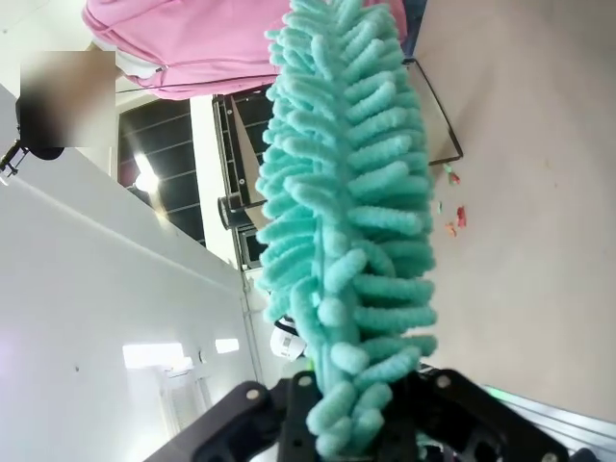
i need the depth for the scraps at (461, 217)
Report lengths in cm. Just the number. 53.5
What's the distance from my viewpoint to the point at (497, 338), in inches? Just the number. 18.6
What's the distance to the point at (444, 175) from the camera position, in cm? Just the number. 56.8
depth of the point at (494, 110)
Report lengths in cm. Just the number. 36.5
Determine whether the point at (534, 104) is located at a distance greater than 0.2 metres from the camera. yep
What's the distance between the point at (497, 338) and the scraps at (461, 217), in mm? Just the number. 203
